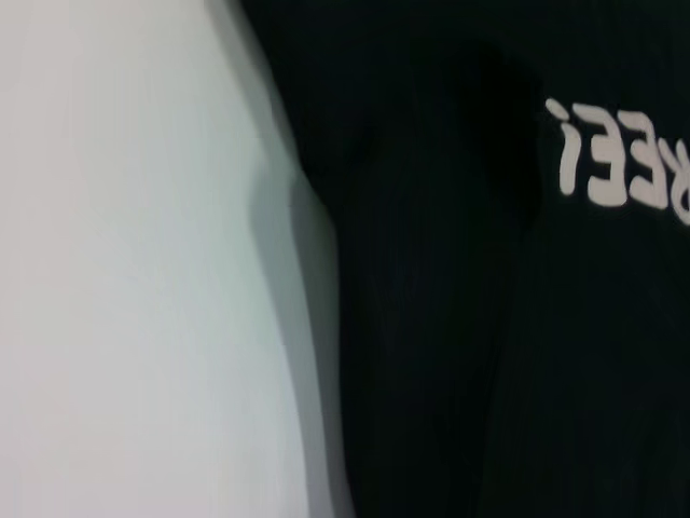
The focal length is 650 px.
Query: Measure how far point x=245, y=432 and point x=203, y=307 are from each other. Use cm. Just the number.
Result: 3.7
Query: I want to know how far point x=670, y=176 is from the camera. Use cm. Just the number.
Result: 36.8
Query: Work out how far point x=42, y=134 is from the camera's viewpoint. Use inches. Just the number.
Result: 6.6
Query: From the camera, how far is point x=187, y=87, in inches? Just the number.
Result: 7.8
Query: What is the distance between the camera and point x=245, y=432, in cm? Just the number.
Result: 18.5
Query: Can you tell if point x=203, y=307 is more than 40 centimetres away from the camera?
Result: No.
